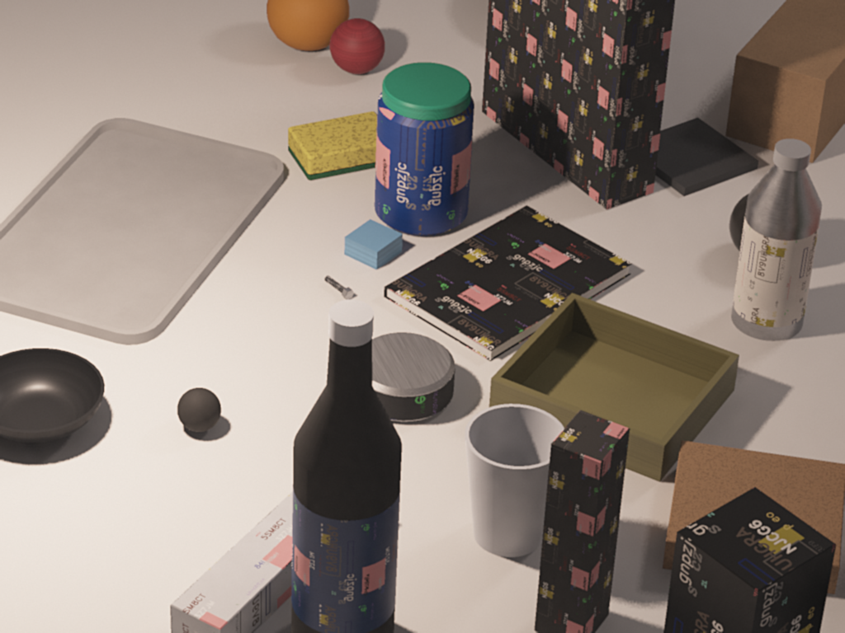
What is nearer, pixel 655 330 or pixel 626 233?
pixel 655 330

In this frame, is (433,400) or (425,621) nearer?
(425,621)

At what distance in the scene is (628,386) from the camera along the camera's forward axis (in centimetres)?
208.8

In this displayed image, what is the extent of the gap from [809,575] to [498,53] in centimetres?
86.5

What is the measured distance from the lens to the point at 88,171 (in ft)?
7.61

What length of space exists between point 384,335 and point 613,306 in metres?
0.23

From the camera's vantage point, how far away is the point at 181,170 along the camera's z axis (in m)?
2.33

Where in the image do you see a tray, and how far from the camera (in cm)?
(620, 378), 209.6 cm

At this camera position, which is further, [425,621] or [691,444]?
[691,444]

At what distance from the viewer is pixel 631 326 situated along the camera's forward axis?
2109 millimetres

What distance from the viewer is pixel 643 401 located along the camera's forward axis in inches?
81.56

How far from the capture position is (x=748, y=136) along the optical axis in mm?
2403

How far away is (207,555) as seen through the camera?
1.90m

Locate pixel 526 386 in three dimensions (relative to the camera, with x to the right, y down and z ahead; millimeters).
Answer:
(88, 59, 2082)

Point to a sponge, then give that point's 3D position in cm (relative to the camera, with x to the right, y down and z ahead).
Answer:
(334, 145), at (-8.2, -16.1, 232.6)

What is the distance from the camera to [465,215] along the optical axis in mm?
2273

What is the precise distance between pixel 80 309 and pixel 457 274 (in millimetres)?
332

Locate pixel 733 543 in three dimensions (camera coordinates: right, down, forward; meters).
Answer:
(0.206, 0.151, 1.644)

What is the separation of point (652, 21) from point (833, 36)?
27.2 cm
